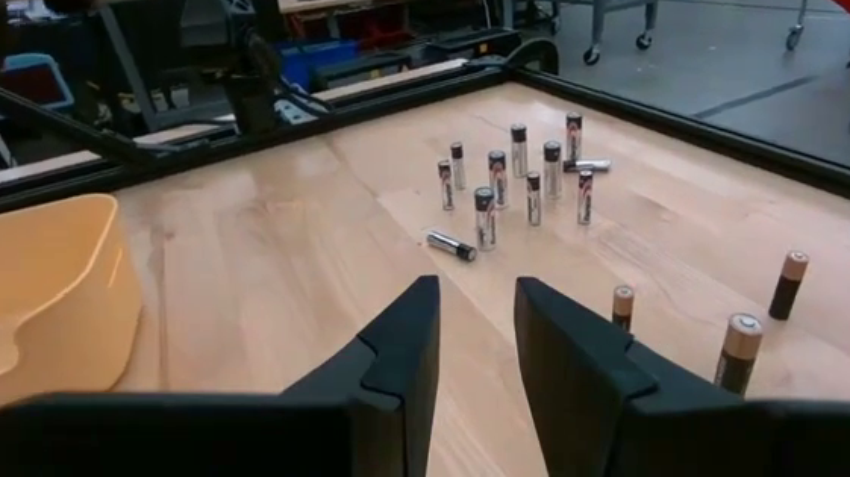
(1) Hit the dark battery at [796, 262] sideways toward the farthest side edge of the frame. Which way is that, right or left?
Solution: left
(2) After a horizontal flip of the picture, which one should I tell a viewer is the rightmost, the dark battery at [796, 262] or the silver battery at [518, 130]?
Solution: the silver battery
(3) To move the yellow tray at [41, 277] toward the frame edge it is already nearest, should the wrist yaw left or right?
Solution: right
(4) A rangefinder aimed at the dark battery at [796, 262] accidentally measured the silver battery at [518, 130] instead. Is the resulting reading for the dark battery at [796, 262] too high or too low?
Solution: too high
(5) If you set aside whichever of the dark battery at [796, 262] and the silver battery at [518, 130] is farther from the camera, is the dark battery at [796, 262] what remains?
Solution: yes
